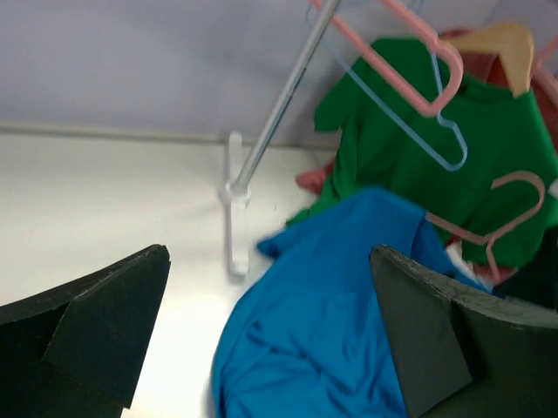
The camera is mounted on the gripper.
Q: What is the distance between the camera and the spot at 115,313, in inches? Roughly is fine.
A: roughly 4 inches
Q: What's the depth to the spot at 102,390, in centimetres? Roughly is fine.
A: roughly 10 centimetres
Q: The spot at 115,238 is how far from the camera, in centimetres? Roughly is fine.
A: roughly 53 centimetres
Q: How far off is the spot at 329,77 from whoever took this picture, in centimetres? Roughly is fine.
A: roughly 80 centimetres
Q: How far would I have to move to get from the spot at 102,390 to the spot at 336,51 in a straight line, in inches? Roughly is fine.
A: roughly 31 inches
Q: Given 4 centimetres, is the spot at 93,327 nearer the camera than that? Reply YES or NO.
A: NO
